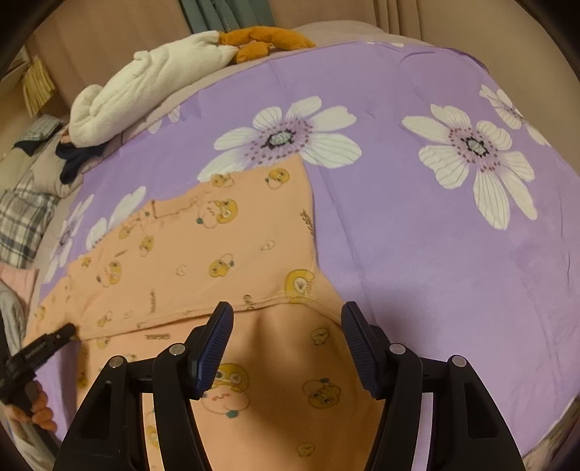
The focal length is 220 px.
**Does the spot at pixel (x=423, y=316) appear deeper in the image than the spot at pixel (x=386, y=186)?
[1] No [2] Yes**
[1]

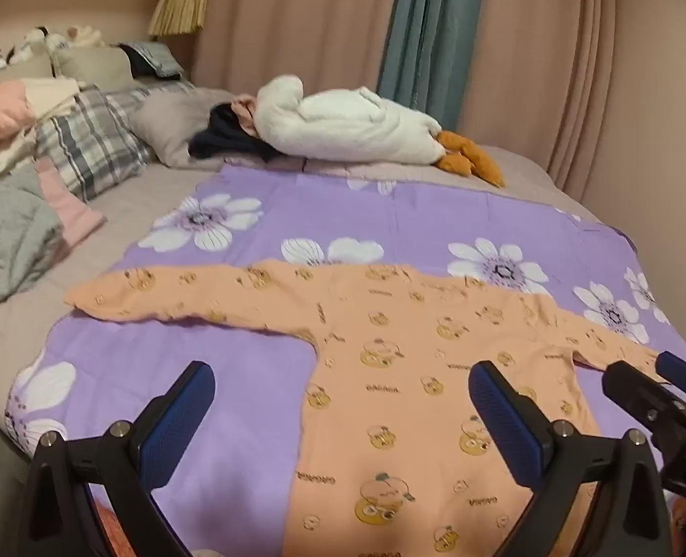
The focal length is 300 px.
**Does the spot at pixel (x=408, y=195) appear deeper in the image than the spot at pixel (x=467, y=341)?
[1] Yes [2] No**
[1]

